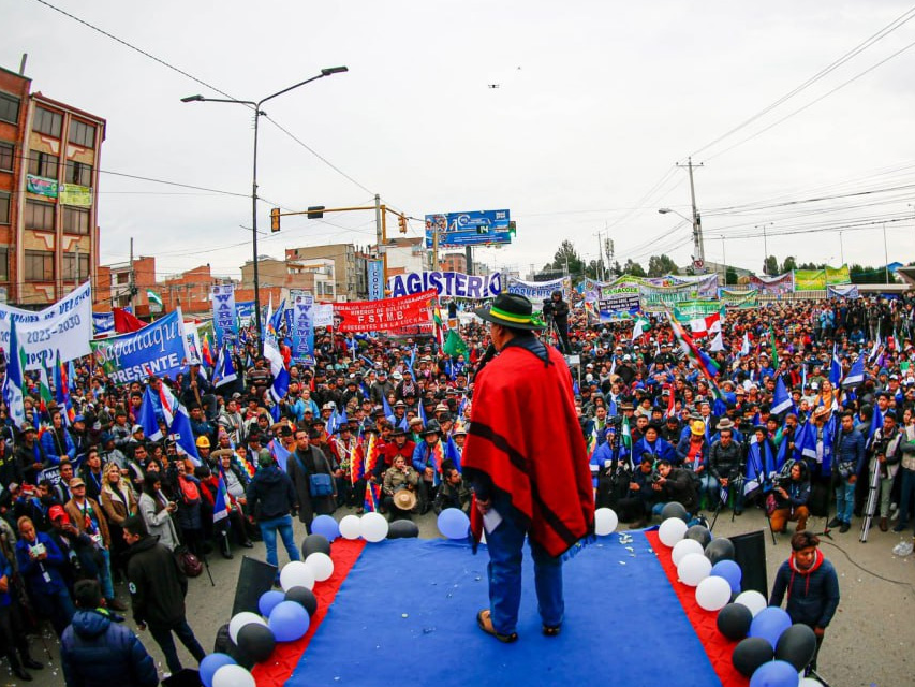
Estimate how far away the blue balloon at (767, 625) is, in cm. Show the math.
Edge pixels: (754, 616), (788, 627)
Real span ≈ 24.3 cm
Apparent span = sqrt((788 - 754)^2 + (627 - 616)^2) = 36 px
Focal length ≈ 710 px
Distance = focal length * real span / apparent span = 710 * 24.3 / 36 = 479.2 cm
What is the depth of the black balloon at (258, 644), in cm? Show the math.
Edge pixels: (250, 622), (250, 665)
Real span ≈ 27.7 cm
Apparent span = 665 - 622 = 43 px
Distance = focal length * real span / apparent span = 710 * 27.7 / 43 = 457.4 cm
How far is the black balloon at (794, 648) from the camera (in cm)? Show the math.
Edge pixels: (809, 627), (790, 663)
Real span ≈ 25.8 cm
Apparent span = sqrt((809 - 790)^2 + (663 - 627)^2) = 41 px
Distance = focal length * real span / apparent span = 710 * 25.8 / 41 = 446.8 cm
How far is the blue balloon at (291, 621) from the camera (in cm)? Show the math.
Edge pixels: (267, 620), (310, 620)
Real span ≈ 28.8 cm
Apparent span = 310 - 267 = 43 px
Distance = focal length * real span / apparent span = 710 * 28.8 / 43 = 475.5 cm
